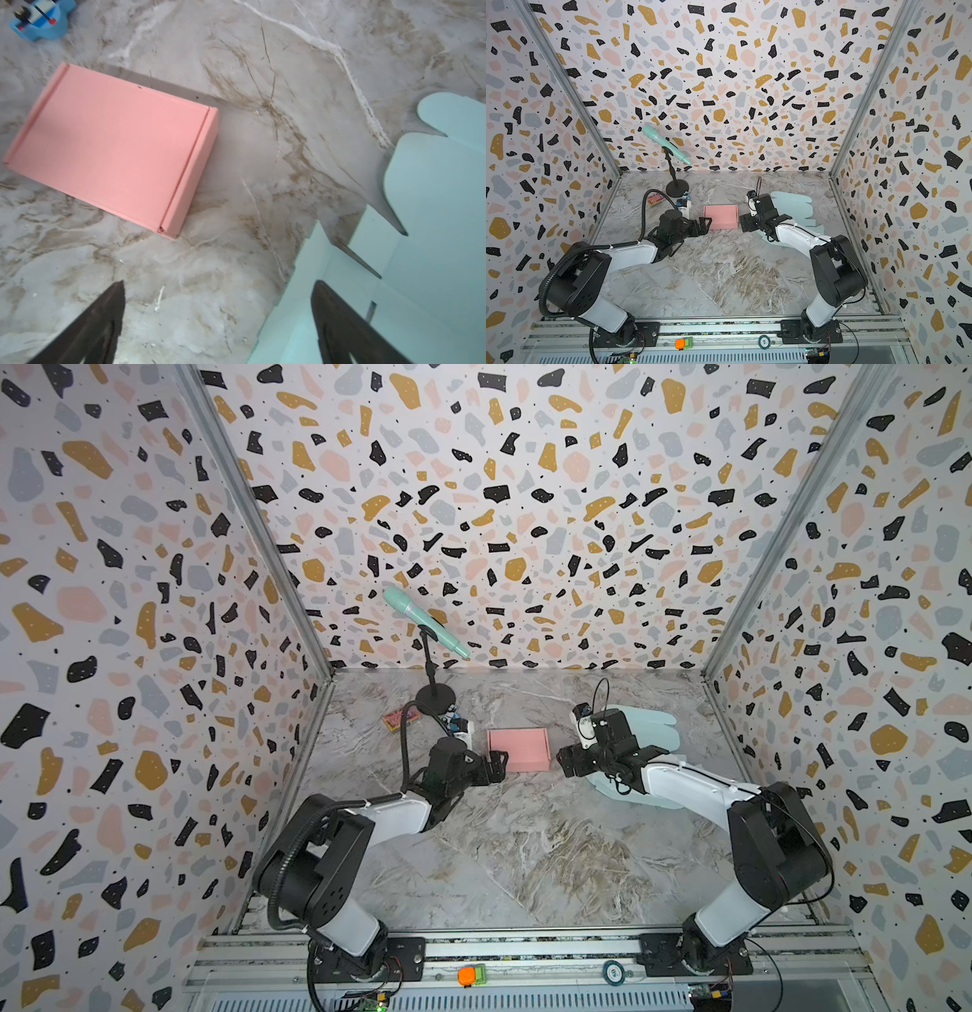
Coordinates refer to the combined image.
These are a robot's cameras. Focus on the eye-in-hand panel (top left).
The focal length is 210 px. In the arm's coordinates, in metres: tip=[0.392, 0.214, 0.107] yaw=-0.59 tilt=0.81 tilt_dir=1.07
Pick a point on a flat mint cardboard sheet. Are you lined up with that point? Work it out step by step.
Flat mint cardboard sheet: pixel (460, 214)
Spot straight below the gripper: (225, 274)
Error right in the picture ≈ 0.195 m
Error up in the picture ≈ 0.043 m
Picture right, in the arm's axes = (cos(yaw), sin(yaw)) = (cos(-0.59), sin(-0.59)) = (0.831, -0.556)
Picture up, in the arm's axes = (-sin(yaw), cos(yaw)) = (0.556, 0.831)
Move = error right * picture right + error up * picture up = 0.195 * (0.831, -0.556) + 0.043 * (0.556, 0.831) = (0.186, -0.073) m
New position = tip + move = (0.392, 0.214) + (0.186, -0.073) = (0.578, 0.141) m
Length of the move = sqrt(0.186^2 + (-0.073)^2) = 0.200 m
Lined up (within 0.02 m)? 0.200 >= 0.02, so no
